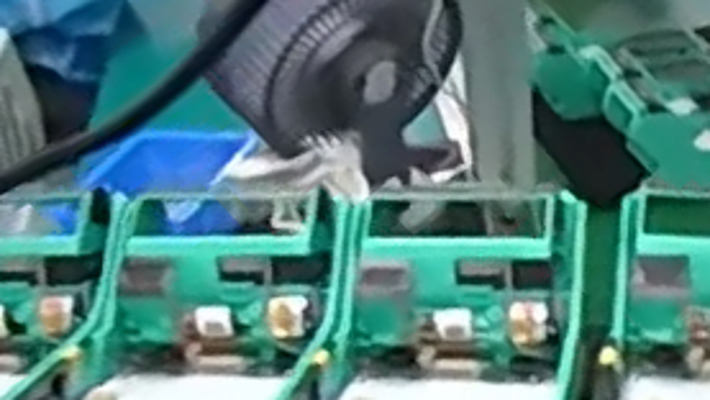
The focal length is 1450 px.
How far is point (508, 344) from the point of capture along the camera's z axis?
46.3cm

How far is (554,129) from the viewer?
3.892 ft

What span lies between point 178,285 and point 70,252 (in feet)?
0.131

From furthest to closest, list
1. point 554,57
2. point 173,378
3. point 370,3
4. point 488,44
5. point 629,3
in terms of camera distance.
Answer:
point 629,3 → point 554,57 → point 488,44 → point 370,3 → point 173,378

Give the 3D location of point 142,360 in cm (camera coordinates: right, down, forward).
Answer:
(-6.9, 5.2, 48.0)

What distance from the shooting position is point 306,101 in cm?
92.7

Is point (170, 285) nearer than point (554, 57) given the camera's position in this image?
Yes

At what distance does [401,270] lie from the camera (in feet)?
1.500

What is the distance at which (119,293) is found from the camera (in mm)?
478

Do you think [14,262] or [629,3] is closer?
[14,262]

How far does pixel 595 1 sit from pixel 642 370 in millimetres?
1161

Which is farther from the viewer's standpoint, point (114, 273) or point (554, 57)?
point (554, 57)

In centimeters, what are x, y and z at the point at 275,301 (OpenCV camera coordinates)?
(-2.5, 3.2, 46.7)

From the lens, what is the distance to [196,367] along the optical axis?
476mm

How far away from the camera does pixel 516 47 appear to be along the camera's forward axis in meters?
1.001

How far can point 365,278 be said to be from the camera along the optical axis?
17.98 inches

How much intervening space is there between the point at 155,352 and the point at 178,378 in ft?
0.067

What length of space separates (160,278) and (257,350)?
0.039 meters

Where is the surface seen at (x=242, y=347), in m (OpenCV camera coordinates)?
(-0.036, 0.048, 0.477)

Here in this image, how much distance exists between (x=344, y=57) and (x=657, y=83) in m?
0.399

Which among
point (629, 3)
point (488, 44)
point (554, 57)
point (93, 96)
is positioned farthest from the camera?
point (629, 3)

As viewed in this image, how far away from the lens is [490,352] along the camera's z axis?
46.4 centimetres

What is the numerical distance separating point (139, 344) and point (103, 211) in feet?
0.160
